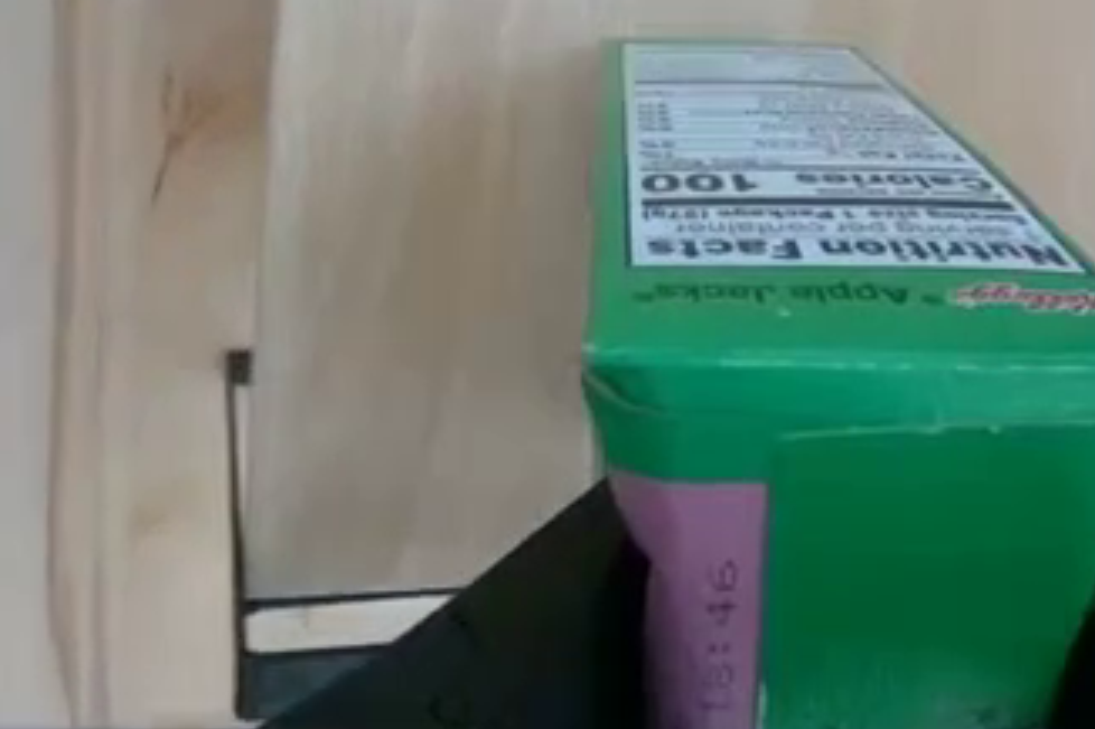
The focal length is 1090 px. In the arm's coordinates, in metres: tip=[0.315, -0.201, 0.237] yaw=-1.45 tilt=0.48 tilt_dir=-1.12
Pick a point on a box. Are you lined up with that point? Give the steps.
Box: at (885, 381)
Where the gripper would land: (527, 340)
Offset right in the picture ≈ -0.016 m, ignoring height (the point only appears right of the landing spot because of the viewpoint)
Offset up in the picture ≈ 0.024 m, ignoring height (the point only appears below the landing spot because of the viewpoint)
Picture right, in the arm's axes = (cos(yaw), sin(yaw)) = (cos(-1.45), sin(-1.45)) = (0.121, -0.993)
Picture up, in the arm's axes = (-sin(yaw), cos(yaw)) = (0.993, 0.121)
Move = offset right × picture right + offset up × picture up = -0.016 × (0.121, -0.993) + 0.024 × (0.993, 0.121) = (0.022, 0.019) m
New position = tip + move = (0.315, -0.201) + (0.022, 0.019) = (0.337, -0.182) m
Distance to move = √(0.022² + 0.019²) = 0.029 m
Lined up (within 0.02 m)? 0.029 ≥ 0.02, so no
